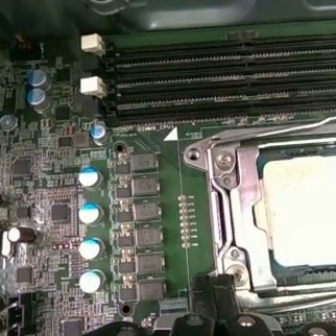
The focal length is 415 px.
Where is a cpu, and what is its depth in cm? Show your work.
Location: (314, 208)
Edge pixels: (311, 155), (317, 265)
Size in the image = sqrt((317 - 311)**2 + (265 - 155)**2) = 110 px
Real size ~ 4.4 cm
Distance from the camera = focal length * real size / size in the image = 415 * 4.4 / 110 = 16.6 cm
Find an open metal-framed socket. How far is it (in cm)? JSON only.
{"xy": [222, 189], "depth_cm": 17.5}
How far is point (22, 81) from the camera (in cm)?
19.4
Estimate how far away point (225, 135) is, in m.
0.18
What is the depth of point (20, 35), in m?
0.18
